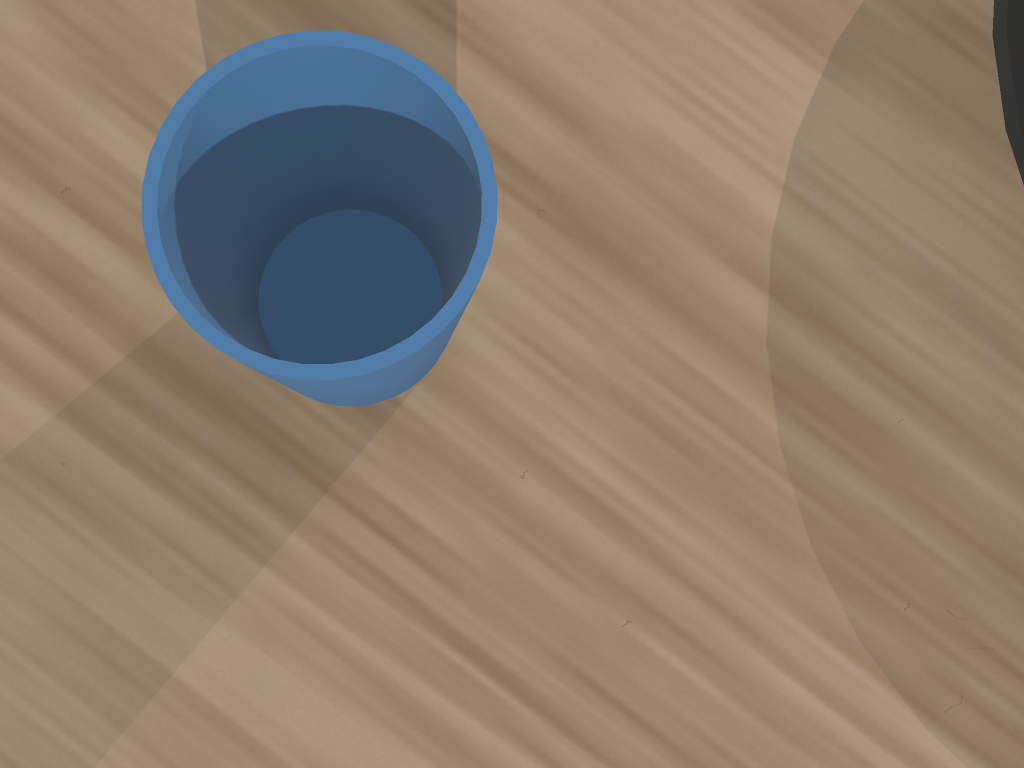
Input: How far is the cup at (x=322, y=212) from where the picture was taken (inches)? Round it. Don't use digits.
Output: Twenty-eight inches
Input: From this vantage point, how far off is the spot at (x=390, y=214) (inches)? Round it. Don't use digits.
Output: Twenty-eight inches
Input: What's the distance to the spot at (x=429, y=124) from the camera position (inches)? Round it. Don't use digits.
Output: Twenty-four inches
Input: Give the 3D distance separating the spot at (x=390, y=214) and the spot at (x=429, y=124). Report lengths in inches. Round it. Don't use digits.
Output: Three inches
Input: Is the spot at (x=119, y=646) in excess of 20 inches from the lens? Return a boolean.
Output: True
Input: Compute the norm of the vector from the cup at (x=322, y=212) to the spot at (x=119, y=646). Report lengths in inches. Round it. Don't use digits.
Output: Four inches
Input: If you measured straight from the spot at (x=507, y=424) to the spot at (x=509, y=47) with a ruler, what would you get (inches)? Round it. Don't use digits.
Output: Three inches
